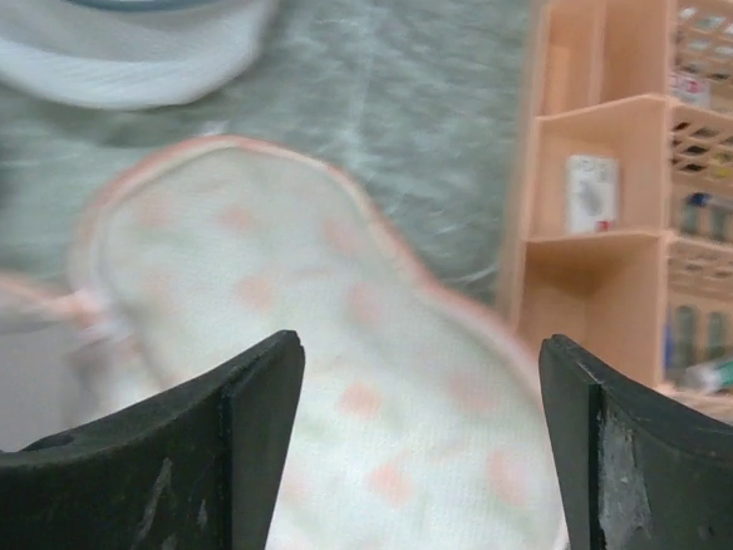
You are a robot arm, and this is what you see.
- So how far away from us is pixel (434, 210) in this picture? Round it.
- 35 centimeters
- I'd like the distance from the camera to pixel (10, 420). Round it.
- 27 centimeters
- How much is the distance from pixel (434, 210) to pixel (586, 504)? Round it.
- 27 centimeters
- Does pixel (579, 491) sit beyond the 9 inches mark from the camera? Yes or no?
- no
